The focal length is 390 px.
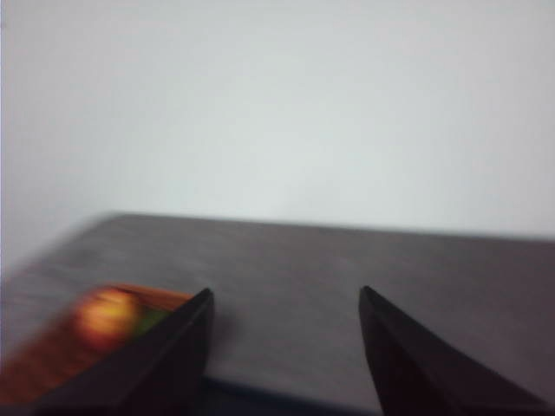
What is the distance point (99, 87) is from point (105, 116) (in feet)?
0.195

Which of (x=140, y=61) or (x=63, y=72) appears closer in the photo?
(x=140, y=61)

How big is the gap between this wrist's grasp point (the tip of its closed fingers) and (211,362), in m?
0.406

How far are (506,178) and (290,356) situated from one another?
0.404 m

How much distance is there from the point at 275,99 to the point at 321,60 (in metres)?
0.104

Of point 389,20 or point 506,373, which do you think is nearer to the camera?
point 506,373

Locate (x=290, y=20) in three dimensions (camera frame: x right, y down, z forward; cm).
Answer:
(0.9, -28.2, 59.2)

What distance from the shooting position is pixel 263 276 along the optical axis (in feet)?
2.040

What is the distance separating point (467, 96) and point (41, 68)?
0.829m

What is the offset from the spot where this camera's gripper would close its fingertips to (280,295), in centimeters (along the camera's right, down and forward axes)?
(-0.7, 10.2, 45.0)

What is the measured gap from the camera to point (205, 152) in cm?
77.2

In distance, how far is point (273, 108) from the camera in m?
0.674

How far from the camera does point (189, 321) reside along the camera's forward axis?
9.9 centimetres

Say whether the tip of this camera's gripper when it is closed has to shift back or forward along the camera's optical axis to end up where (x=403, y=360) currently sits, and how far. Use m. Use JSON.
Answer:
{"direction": "back", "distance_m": 0.037}

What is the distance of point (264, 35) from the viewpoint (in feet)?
2.032

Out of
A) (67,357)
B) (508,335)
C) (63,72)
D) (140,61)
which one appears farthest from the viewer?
(63,72)

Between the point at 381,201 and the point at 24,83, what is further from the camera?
the point at 24,83

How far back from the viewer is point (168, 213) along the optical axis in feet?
2.912

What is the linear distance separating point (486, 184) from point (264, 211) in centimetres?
39.7

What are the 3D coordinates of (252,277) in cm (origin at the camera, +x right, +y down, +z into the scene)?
(-5.0, 11.4, 62.4)

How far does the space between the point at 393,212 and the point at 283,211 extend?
21.1 centimetres

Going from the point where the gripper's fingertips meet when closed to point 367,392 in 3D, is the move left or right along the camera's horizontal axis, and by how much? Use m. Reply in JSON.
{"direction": "right", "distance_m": 0.086}

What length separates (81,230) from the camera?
89.6 centimetres

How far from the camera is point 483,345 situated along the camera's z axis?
17.43 inches

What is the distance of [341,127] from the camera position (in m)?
0.641

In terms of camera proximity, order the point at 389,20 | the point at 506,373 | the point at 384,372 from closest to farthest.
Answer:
1. the point at 384,372
2. the point at 506,373
3. the point at 389,20

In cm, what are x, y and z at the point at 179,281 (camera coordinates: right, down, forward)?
(-17.5, 12.4, 64.9)
